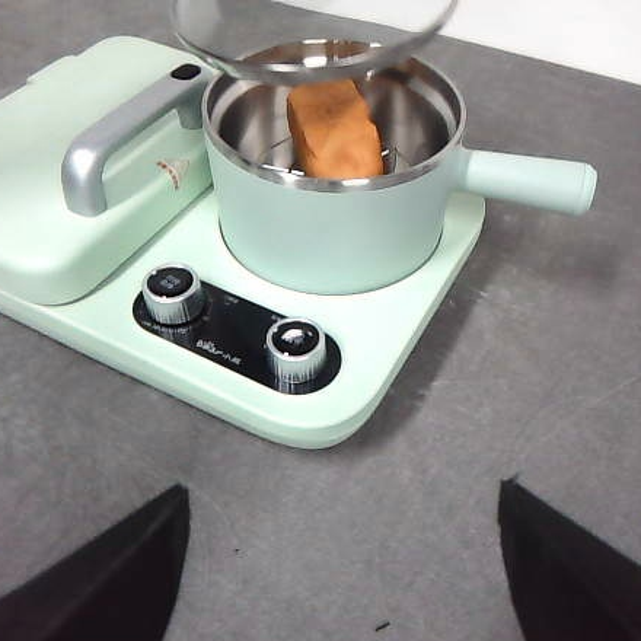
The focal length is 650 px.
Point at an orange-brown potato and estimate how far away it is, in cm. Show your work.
Pixel: (332, 130)
Endpoints: (293, 139), (373, 125)
Size in pixels = sqrt((373 - 293)^2 + (139 - 125)^2) = 81 px
Real size ≈ 5.0 cm
Distance = focal length * real size / size in pixels = 650 * 5.0 / 81 = 40.1 cm
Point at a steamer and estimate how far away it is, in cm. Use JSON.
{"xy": [344, 204], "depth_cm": 35.5}
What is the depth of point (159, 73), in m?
0.512
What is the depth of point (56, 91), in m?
0.498
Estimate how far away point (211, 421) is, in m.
0.414
